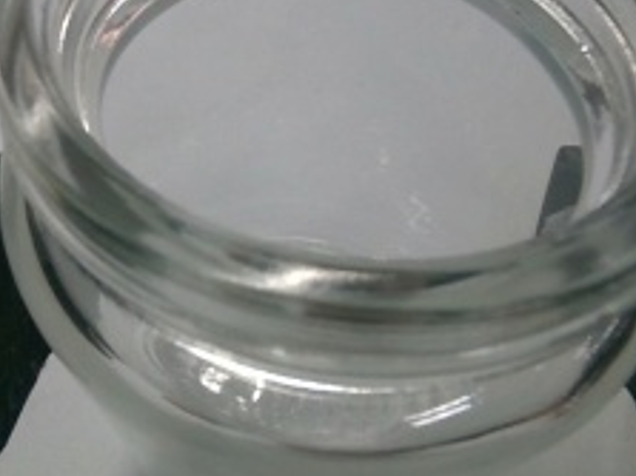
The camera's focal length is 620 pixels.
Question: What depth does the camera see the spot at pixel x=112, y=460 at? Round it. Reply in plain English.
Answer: Looks like 6 inches.

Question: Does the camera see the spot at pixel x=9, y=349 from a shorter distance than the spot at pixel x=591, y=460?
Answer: yes

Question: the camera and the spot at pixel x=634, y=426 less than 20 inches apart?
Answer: yes

